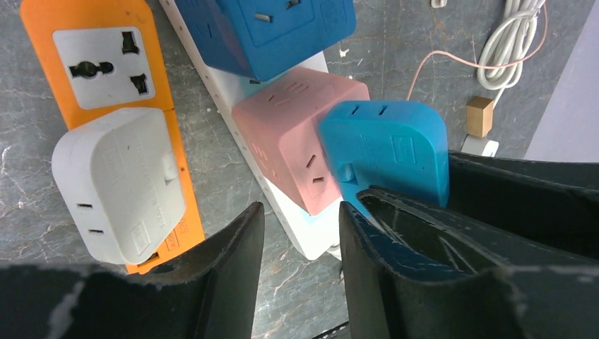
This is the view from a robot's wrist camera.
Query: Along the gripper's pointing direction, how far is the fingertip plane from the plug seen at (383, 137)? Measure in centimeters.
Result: 0.9 cm
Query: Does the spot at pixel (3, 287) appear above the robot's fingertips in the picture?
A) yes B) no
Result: B)
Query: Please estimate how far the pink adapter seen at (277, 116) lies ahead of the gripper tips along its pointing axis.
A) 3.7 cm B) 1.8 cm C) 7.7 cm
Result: A)
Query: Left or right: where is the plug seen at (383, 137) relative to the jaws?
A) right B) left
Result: A)
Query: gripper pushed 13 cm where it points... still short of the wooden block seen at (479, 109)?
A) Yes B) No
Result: A)
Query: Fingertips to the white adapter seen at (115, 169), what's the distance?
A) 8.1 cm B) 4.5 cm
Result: A)
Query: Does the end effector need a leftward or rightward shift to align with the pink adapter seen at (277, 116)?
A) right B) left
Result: B)
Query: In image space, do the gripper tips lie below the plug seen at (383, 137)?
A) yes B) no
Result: A)
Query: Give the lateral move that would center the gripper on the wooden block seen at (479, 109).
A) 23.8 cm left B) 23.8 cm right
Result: B)
